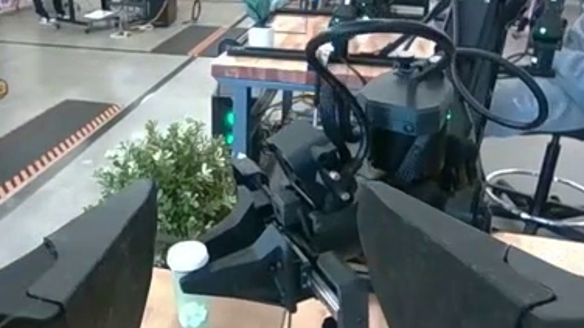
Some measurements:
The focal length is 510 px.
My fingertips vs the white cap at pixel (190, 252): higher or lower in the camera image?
higher

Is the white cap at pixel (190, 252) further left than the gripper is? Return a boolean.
true

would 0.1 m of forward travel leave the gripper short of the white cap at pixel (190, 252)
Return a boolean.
true

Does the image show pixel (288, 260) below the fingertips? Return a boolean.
true

